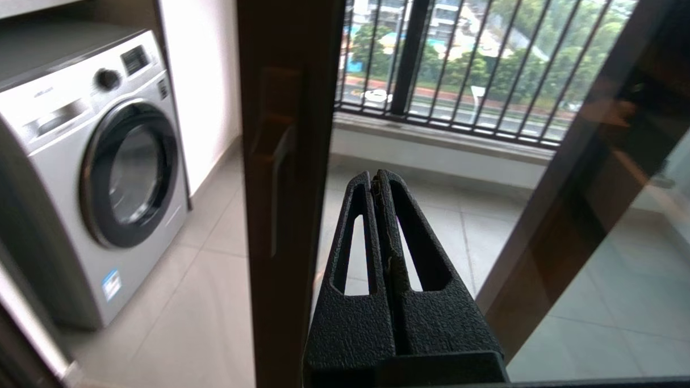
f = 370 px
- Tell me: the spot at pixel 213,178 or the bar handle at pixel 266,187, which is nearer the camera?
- The bar handle at pixel 266,187.
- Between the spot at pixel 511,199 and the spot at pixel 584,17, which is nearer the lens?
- The spot at pixel 584,17.
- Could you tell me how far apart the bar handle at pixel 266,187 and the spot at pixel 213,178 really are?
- Approximately 5.6 feet.
